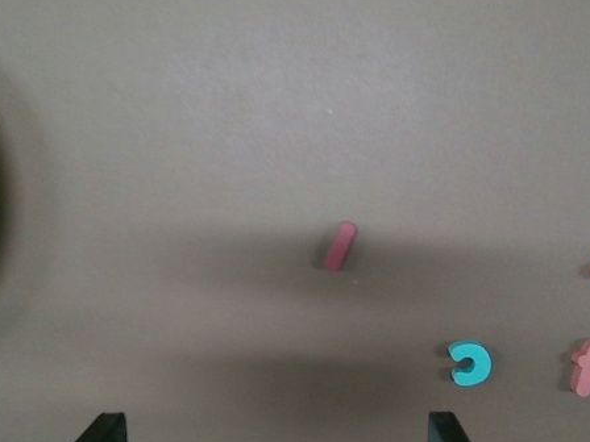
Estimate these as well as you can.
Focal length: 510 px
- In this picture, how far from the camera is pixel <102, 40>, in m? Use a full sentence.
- The depth of pixel <102, 40> is 0.281 m.
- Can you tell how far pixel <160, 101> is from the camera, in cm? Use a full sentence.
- The z-distance from the camera to pixel <160, 101> is 28.2 cm.
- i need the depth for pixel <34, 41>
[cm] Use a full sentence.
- From where the picture was taken, pixel <34, 41> is about 28.3 cm away.
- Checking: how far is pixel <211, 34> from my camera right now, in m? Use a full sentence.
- Pixel <211, 34> sits 0.277 m from the camera.
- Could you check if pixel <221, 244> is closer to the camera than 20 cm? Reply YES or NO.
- NO
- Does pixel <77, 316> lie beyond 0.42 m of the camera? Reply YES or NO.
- NO
